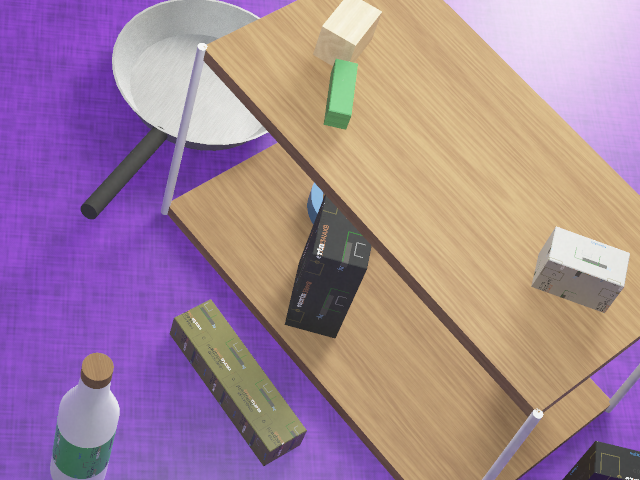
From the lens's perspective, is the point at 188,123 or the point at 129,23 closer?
the point at 188,123

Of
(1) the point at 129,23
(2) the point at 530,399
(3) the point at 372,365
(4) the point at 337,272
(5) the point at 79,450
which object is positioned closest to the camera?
(2) the point at 530,399

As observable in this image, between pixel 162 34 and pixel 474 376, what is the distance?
0.612 metres

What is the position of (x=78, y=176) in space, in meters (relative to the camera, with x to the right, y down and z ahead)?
(-0.294, -0.077, 1.767)

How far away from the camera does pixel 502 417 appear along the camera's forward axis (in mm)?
1690

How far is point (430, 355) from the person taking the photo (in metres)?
1.715

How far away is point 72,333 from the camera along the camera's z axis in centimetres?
164.8

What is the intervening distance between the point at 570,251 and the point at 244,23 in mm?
684

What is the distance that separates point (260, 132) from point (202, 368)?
346 mm

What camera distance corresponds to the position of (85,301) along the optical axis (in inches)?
65.92

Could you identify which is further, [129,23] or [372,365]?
[129,23]

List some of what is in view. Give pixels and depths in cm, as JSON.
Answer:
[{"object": "block", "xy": [340, 94], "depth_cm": 148.8}, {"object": "pan", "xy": [163, 84], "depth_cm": 186.9}]

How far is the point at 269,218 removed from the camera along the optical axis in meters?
1.773

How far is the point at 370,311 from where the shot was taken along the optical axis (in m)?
1.731

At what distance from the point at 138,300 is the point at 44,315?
0.361 ft

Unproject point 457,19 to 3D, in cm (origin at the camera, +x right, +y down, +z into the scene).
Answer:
(15.3, -24.6, 161.9)

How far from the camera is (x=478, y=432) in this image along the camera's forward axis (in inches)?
65.82

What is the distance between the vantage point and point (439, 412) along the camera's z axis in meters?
1.675
